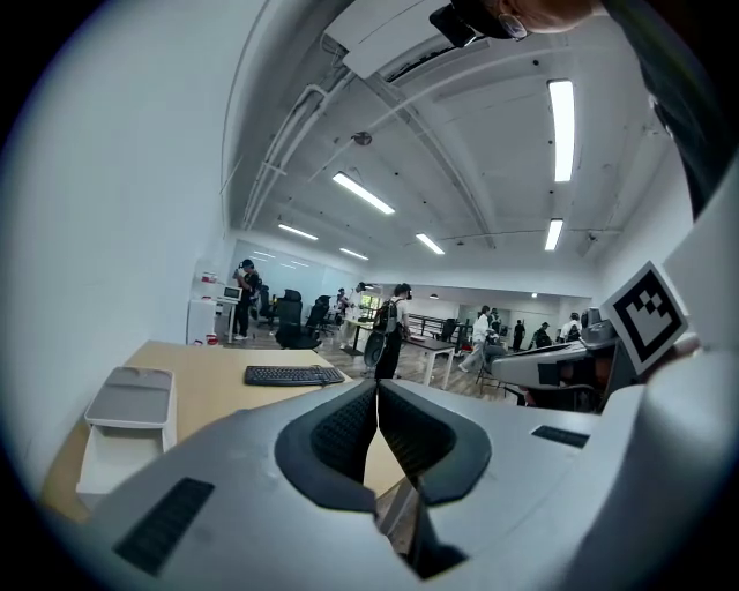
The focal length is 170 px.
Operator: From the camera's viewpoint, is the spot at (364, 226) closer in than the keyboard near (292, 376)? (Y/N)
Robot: N
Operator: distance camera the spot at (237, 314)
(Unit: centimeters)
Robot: 278.6 cm
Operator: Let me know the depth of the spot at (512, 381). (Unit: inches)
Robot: 5.5 in
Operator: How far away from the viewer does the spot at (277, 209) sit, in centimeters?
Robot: 470.1 cm
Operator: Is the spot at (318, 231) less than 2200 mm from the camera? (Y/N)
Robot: N
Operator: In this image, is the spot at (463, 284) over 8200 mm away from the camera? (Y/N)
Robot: N
